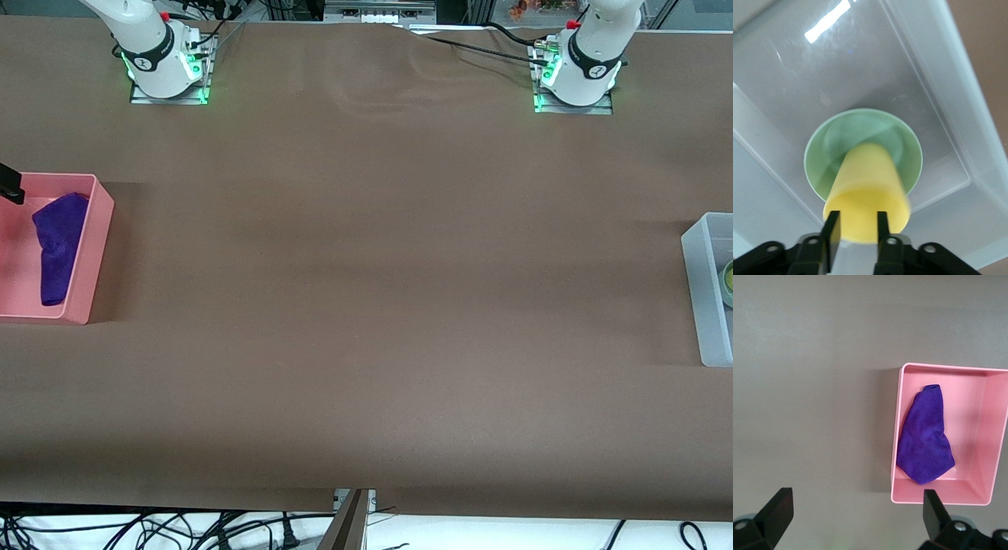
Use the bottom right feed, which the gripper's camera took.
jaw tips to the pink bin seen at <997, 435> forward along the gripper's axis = 33.8 cm
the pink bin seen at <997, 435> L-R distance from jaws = right 29.4 cm
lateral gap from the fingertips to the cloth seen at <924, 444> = right 14.0 cm
